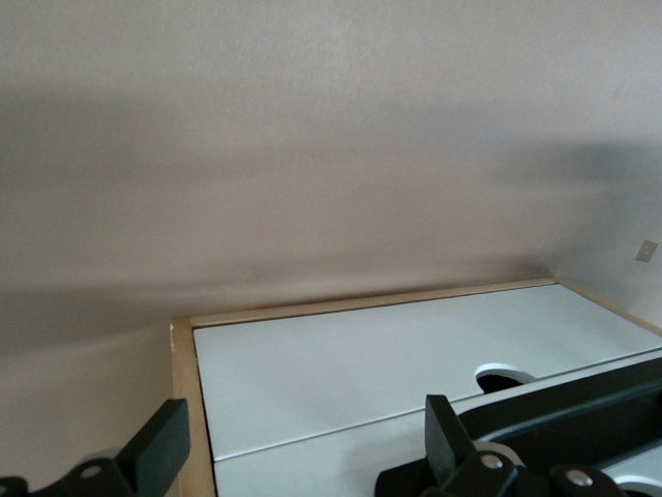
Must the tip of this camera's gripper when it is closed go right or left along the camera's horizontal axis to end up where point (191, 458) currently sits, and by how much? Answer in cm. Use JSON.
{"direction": "left", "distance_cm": 4.7}

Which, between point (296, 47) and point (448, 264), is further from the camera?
point (448, 264)

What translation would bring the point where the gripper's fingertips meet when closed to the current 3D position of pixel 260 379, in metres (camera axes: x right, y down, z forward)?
(-0.028, 0.004, 0.045)

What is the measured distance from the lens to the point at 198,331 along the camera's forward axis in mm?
238

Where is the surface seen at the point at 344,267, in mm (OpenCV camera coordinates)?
(7, 10, 281)

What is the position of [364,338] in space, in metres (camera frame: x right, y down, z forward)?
(0.019, 0.054, 0.254)

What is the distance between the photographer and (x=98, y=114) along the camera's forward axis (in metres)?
0.192

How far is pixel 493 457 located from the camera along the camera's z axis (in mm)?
104

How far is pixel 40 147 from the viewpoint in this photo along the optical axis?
0.188 metres

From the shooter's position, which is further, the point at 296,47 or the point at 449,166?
the point at 449,166

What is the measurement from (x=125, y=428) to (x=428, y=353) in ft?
0.655

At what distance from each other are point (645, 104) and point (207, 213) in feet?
1.243

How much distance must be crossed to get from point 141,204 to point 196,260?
4.4 cm

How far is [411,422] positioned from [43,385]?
206 millimetres

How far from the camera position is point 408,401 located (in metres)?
0.207

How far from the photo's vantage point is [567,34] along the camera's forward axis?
0.286 meters

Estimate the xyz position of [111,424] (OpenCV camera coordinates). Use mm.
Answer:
(-141, 108, 252)

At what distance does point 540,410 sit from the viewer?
0.605ft

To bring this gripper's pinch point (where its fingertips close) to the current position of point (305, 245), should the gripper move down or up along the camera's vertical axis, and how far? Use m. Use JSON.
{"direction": "up", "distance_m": 0.067}

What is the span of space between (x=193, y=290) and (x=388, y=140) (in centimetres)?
15.5

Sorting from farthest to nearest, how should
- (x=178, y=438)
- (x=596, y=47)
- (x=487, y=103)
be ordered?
(x=596, y=47), (x=487, y=103), (x=178, y=438)

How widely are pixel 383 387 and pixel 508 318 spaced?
0.133 meters

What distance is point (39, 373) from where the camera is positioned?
22.3 centimetres

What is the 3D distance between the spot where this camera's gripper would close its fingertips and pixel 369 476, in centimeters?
3.9

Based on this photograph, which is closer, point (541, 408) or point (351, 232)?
point (541, 408)

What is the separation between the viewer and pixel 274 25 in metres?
0.209

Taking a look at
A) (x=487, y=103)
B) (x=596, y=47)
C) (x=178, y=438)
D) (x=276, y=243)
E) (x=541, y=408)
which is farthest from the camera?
(x=596, y=47)
